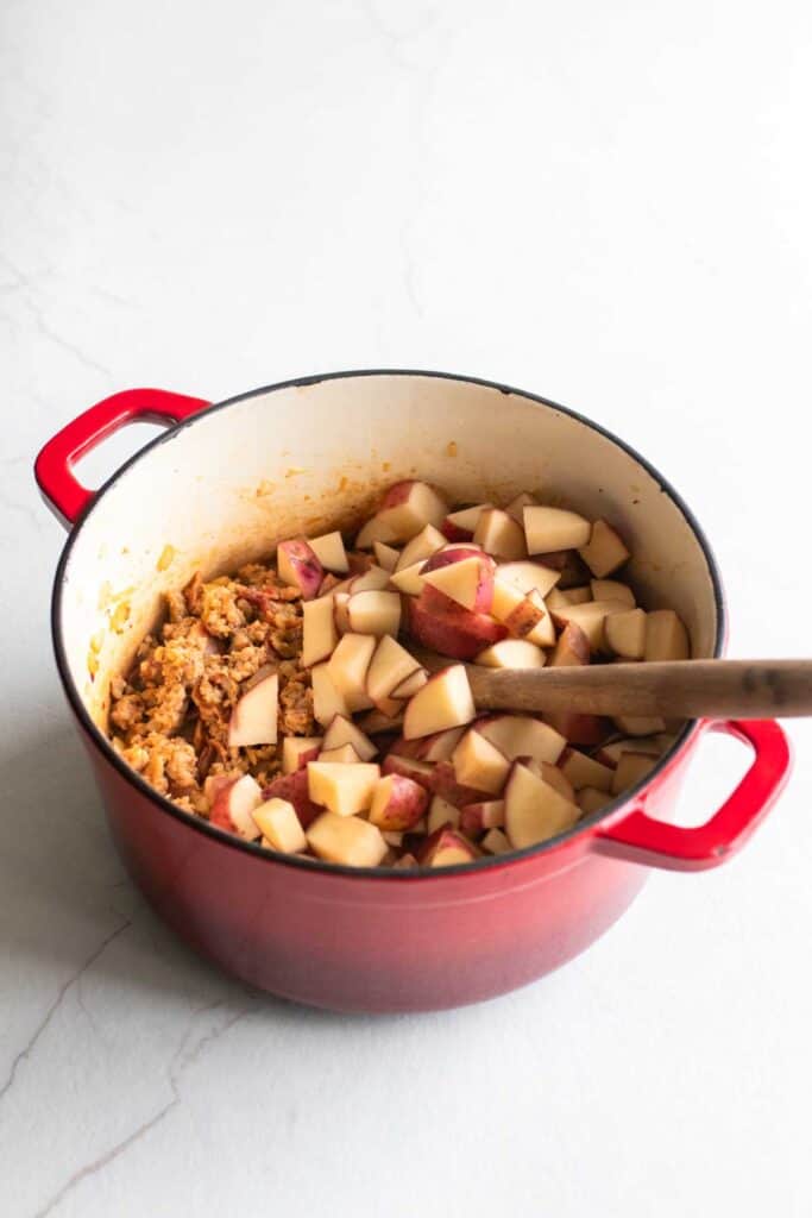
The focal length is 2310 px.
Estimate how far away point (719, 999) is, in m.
0.984
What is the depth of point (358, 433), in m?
1.050
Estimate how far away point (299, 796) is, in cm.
94.4
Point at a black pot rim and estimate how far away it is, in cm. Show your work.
Position in the image: (319, 865)
Edges: (56, 660), (723, 626)
Span in the image = √((723 - 56)² + (660 - 626)²) = 668 px
Real span ≈ 25.0 cm
Distance = focal length · real span / span in the image = 2310 · 25.0 / 668 = 86.5 cm
